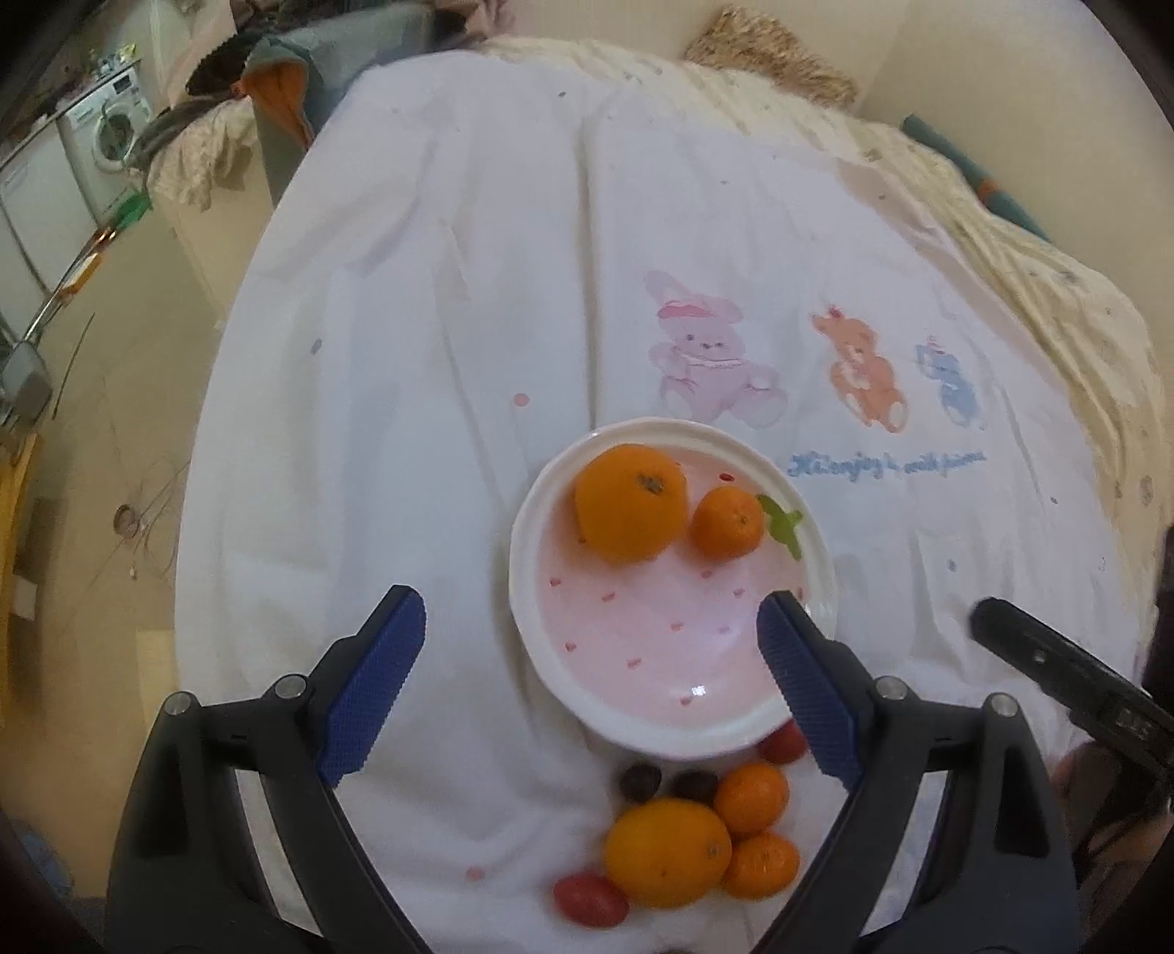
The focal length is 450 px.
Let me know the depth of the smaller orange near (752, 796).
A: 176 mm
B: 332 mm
A
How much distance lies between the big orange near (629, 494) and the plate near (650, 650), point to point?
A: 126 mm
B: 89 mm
B
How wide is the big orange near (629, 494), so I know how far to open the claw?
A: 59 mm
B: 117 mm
A
